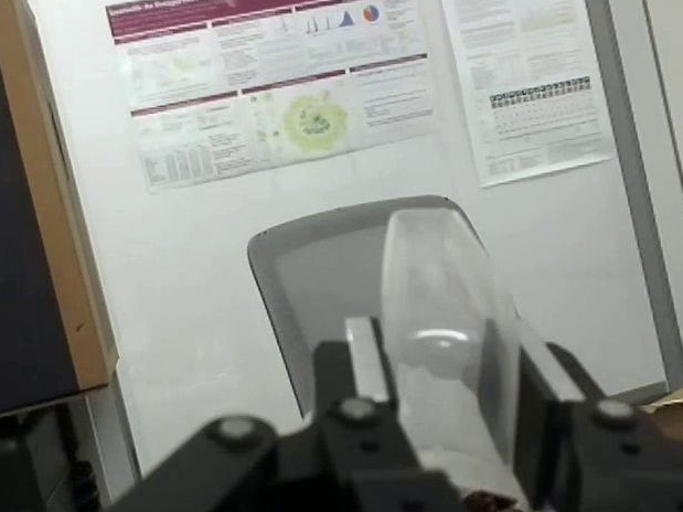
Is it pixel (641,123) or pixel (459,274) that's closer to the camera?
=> pixel (459,274)
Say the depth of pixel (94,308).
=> 0.83 meters
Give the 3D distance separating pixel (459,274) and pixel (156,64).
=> 2.29 meters
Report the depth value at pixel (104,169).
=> 2.28 meters
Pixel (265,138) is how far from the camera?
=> 2.40 meters
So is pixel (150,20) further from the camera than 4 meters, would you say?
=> no
